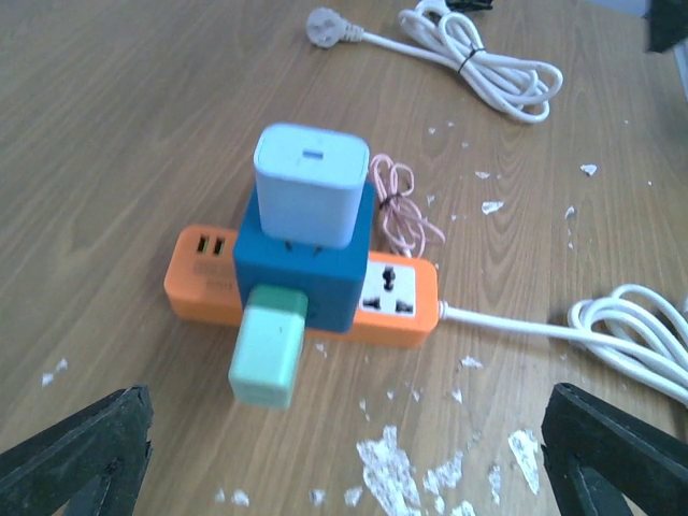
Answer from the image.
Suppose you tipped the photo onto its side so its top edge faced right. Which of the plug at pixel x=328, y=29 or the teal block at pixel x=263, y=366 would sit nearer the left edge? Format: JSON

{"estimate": "the teal block"}

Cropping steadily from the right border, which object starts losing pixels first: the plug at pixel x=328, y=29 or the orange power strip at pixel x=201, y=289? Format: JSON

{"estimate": "the plug"}

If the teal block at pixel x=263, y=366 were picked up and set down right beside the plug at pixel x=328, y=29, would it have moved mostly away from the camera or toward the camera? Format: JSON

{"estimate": "away from the camera"}

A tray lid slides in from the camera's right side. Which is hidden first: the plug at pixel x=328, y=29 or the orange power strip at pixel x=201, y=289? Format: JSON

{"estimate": "the plug"}

